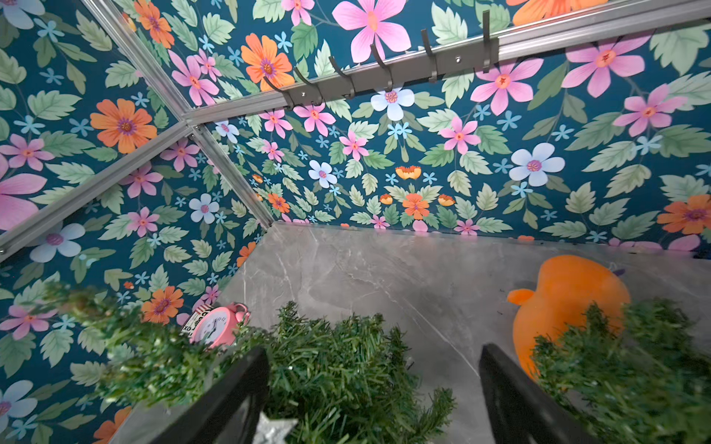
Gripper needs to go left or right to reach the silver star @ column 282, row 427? left
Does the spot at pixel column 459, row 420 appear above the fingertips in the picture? no
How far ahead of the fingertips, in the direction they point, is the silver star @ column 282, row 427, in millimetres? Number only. 27
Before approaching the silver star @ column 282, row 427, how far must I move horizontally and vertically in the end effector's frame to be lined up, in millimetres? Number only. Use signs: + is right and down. [-58, 106]
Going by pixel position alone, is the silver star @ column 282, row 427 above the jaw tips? no
